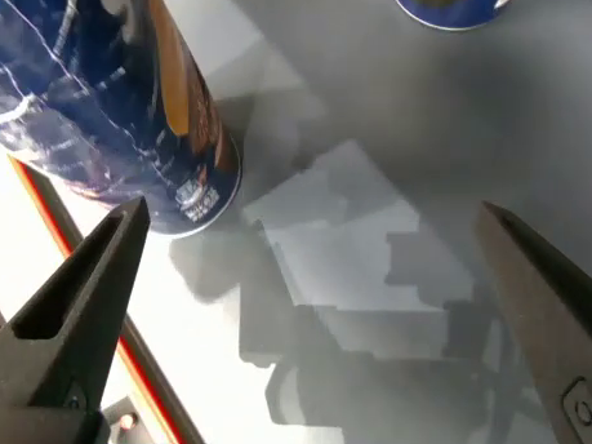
(1) Work out how far the spot at pixel (354, 115) is from the camera's viewpoint. Report lengths in mm.
Solution: Somewhere near 229 millimeters.
(2) Check the photo: how much farther is the spot at pixel (559, 17) than the spot at pixel (178, 191)? Report lengths in mm.
Solution: by 77 millimeters
(3) depth of the spot at pixel (115, 107)
Report lengths in mm.
Solution: Estimated at 110 millimeters.
(4) How far is the spot at pixel (280, 355) from me, looking through this camera? Report lengths in mm.
Solution: That's 194 millimeters.
(5) Which is further into the scene, the spot at pixel (108, 90) or the spot at pixel (134, 351)?
Solution: The spot at pixel (134, 351), I'd say.
(6) In three-dimensional space, how far apart are the spot at pixel (280, 355) and the spot at pixel (354, 115)? Report lengths in mm.
Solution: roughly 130 millimeters
